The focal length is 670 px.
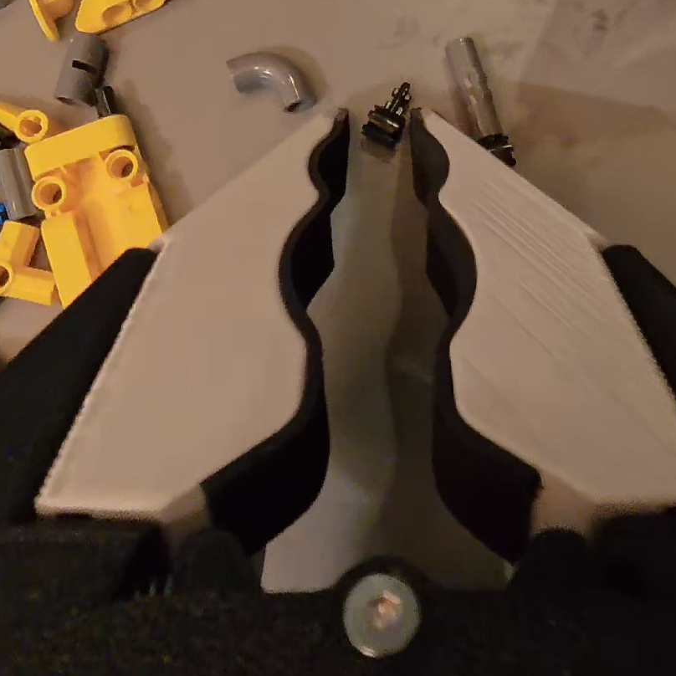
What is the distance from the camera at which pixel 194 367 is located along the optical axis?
0.081 metres

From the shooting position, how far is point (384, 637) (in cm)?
5.9

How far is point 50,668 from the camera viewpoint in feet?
0.188

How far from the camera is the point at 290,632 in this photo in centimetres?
5.8

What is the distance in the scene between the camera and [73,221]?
0.479ft

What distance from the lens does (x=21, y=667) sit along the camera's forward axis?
57mm
